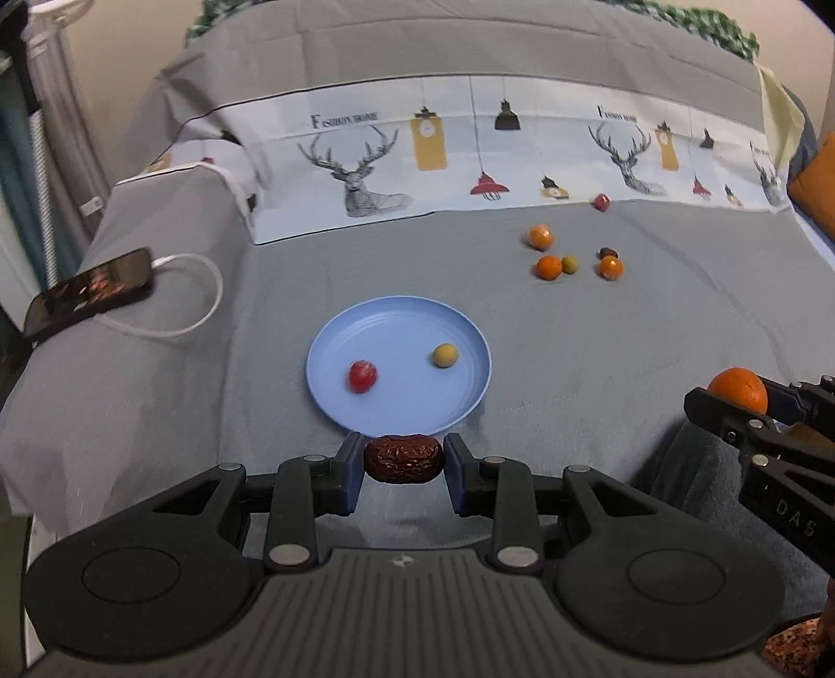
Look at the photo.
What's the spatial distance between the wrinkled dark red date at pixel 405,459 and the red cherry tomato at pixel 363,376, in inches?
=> 10.8
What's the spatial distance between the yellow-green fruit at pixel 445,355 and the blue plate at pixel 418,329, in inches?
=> 2.3
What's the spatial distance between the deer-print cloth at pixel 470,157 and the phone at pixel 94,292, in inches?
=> 26.8
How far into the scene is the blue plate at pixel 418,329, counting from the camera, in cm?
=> 46.6
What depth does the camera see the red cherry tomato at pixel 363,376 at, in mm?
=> 402
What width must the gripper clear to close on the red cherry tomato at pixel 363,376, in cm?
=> 3.4
